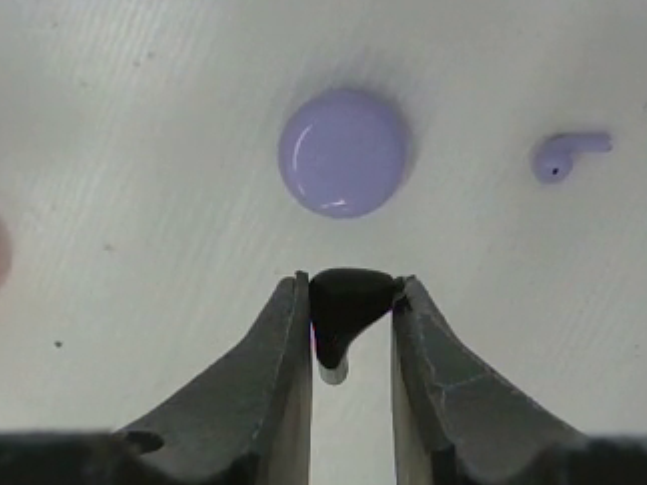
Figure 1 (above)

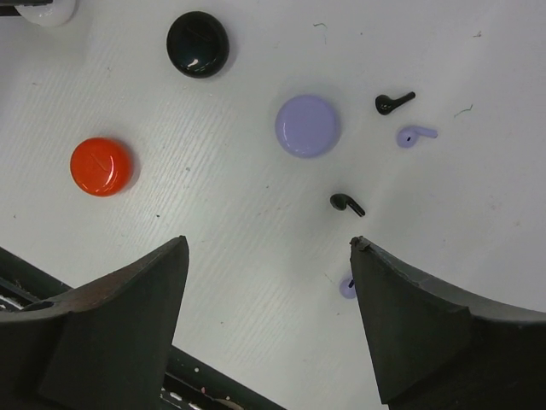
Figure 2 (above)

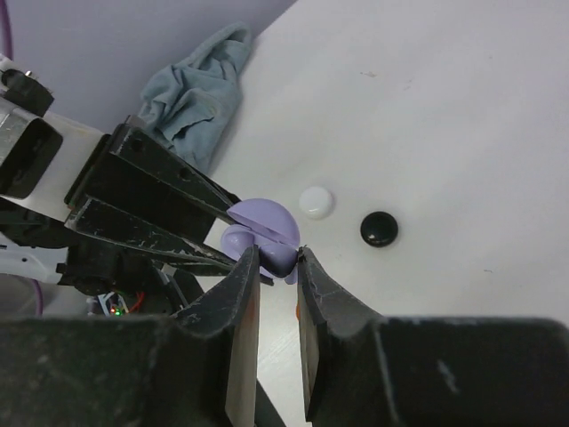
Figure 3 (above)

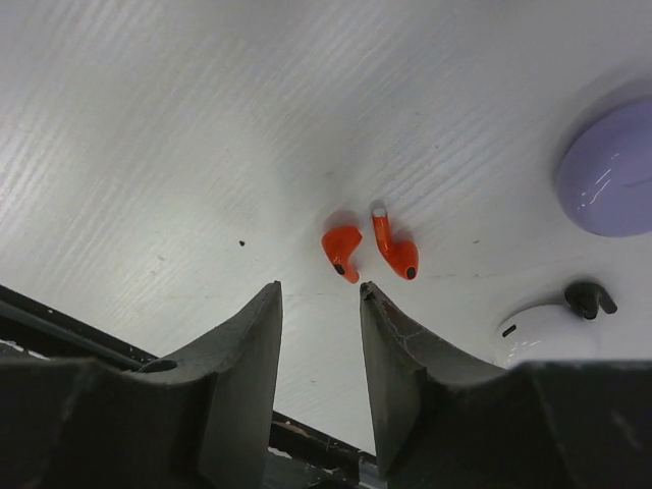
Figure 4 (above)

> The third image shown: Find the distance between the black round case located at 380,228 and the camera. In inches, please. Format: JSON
{"value_in": 17.8}
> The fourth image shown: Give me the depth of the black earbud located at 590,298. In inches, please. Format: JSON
{"value_in": 7.0}
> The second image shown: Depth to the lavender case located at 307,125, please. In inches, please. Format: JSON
{"value_in": 10.2}
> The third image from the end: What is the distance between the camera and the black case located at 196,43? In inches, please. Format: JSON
{"value_in": 10.0}
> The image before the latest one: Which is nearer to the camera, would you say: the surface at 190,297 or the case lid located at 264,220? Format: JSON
{"value": "case lid located at 264,220"}
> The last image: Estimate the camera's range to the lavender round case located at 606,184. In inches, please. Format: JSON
{"value_in": 5.1}
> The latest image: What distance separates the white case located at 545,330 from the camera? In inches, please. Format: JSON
{"value_in": 7.2}
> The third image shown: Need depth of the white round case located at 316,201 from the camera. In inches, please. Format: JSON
{"value_in": 19.8}
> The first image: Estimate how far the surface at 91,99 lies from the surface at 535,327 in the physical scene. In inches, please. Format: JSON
{"value_in": 8.1}
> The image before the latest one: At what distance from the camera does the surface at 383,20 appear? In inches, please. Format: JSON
{"value_in": 23.6}
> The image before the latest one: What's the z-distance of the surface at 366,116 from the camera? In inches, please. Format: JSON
{"value_in": 21.3}
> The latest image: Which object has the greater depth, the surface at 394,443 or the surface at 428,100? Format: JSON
{"value": "surface at 428,100"}
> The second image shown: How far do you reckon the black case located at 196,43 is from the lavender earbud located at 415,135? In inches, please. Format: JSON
{"value_in": 7.3}
